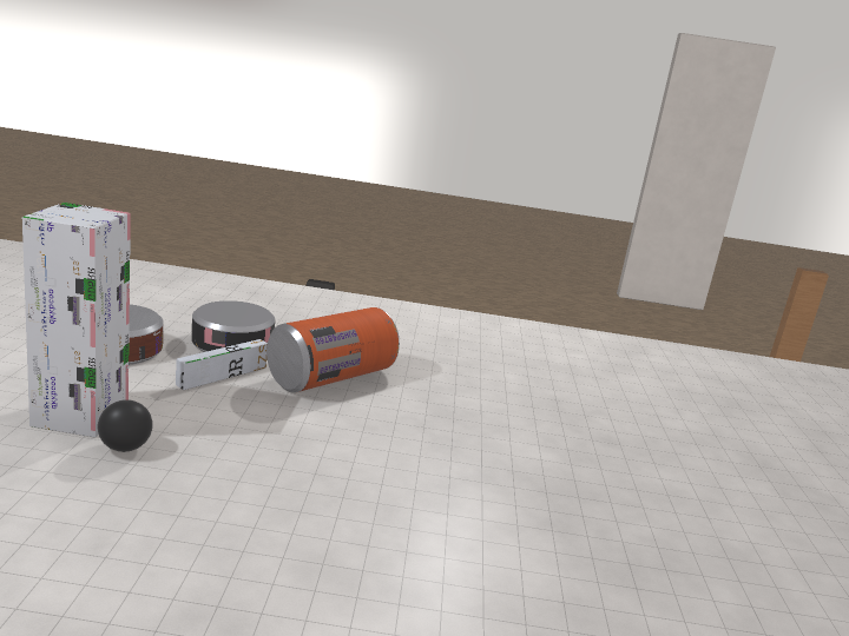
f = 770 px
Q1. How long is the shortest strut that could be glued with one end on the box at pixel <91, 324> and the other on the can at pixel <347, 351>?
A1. 13.4 cm.

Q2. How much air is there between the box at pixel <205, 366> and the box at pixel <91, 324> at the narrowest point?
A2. 5.5 cm.

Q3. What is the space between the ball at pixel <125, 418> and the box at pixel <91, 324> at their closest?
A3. 0.8 cm.

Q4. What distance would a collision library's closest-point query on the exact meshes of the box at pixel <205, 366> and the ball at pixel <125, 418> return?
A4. 9.0 cm.

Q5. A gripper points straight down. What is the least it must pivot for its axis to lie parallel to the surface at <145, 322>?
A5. 88°.

